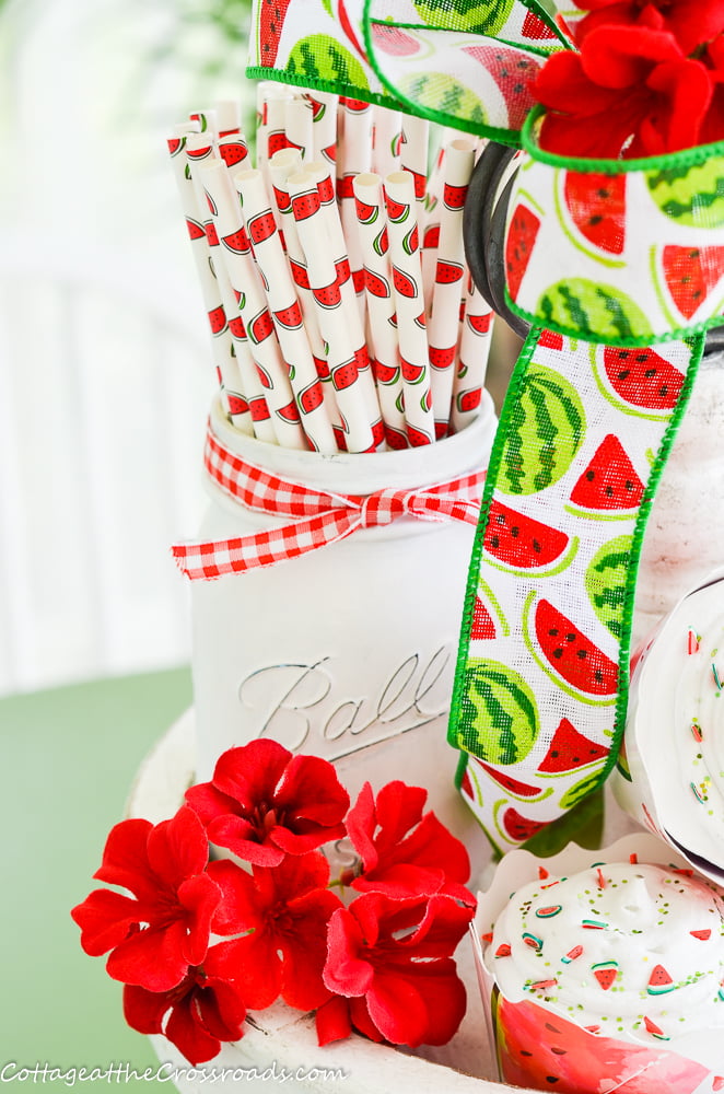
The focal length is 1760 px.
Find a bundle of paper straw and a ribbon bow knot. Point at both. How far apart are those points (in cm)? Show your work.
Bundle of paper straw: at (336, 269), depth ≈ 43.5 cm
Ribbon bow knot: at (310, 514), depth ≈ 45.1 cm
Offset in the image plane ≈ 6.0 cm
Depth offset = 45.1 - 43.5 = 1.6 cm
Total distance = √(offset in the image plane² + depth offset²) = √(6.0² + 1.6²) = 6.2 cm
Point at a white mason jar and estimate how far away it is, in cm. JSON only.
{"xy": [342, 623], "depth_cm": 45.8}
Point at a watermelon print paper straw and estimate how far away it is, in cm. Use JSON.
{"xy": [447, 281], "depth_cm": 44.9}
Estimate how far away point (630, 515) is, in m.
0.425
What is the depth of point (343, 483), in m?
0.454
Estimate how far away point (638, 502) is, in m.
0.424
